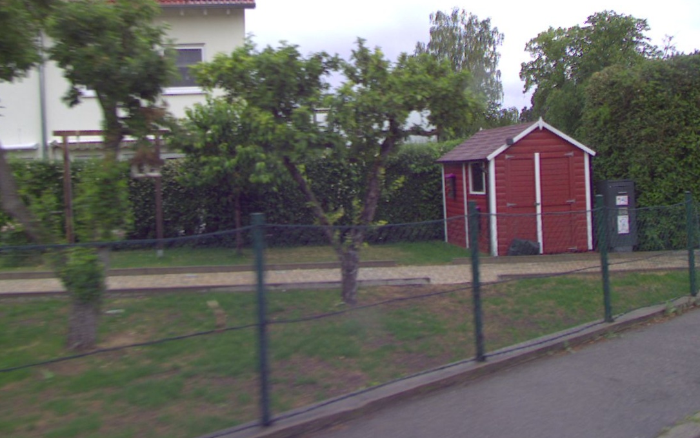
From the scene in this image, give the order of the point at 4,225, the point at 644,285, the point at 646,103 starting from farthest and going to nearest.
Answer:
the point at 646,103 → the point at 4,225 → the point at 644,285

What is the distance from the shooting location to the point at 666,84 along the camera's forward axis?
11239 millimetres

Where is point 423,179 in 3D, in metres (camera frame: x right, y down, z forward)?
(1.57, -0.81, 13.91)

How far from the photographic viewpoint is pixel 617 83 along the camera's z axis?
1182 centimetres

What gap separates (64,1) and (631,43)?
66.5m

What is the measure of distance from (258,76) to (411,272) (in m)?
3.66

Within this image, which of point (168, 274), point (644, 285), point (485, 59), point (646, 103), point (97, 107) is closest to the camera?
point (644, 285)

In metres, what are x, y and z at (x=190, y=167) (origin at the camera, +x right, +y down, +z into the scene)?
(-3.09, -0.95, 12.18)

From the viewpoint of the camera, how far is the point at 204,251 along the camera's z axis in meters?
12.3

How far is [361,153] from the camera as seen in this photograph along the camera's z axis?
7.96 metres

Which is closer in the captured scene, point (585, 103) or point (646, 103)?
point (646, 103)

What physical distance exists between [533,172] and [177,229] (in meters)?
7.06

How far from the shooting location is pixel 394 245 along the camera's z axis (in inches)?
521

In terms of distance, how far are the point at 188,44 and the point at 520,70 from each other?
61220 mm

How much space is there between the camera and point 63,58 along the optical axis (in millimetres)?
5191

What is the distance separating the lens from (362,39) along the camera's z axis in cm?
747

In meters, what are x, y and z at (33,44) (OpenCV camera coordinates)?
(-2.78, -1.47, 5.37)

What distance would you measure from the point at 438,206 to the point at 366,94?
285 inches

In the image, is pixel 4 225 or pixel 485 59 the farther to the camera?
pixel 485 59

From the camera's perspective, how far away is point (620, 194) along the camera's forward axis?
11437 mm

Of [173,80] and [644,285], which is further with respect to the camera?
[644,285]

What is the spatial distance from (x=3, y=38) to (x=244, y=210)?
26.7ft

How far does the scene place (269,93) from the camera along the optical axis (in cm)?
703
